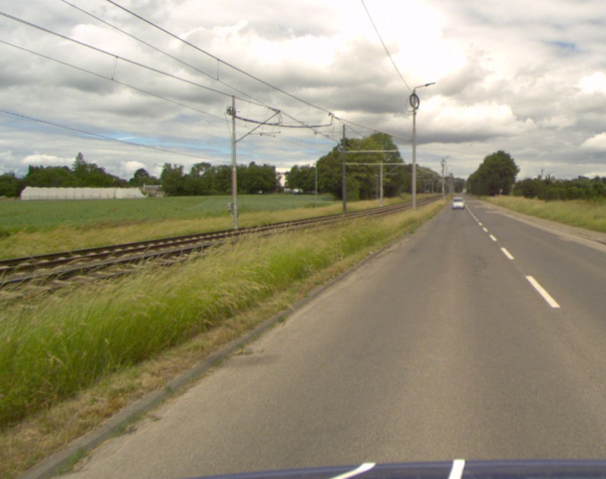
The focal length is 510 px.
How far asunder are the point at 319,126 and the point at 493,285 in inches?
1030

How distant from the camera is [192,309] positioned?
19.6 feet

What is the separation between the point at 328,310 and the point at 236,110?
2901 cm

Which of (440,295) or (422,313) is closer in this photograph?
(422,313)

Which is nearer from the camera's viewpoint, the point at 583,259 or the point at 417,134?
the point at 583,259

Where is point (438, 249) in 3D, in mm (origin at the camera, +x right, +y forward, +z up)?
(4519, 16785, -367)

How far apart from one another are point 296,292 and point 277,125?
27136 mm

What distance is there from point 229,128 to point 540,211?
26.2 metres

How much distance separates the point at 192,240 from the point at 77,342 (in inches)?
819

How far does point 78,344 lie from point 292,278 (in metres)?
4.62

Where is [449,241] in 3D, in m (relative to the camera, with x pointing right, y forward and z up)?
(5.62, 19.16, -0.14)

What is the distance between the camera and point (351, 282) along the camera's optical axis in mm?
11027

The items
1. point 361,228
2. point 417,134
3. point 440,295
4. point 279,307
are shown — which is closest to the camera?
point 279,307

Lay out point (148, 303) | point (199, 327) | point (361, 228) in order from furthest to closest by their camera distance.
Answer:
point (361, 228)
point (199, 327)
point (148, 303)

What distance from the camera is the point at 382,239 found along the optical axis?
1929cm

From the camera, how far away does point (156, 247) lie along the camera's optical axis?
2267cm

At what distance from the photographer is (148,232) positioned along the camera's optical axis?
28.7 metres

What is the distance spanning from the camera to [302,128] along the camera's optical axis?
34427 millimetres

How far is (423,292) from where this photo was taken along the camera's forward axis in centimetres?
920

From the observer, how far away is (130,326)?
201 inches

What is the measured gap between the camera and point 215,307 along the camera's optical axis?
19.4 ft

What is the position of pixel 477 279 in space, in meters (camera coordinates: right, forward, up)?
(3.57, 10.14, -0.86)

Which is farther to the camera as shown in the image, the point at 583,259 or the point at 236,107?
the point at 236,107
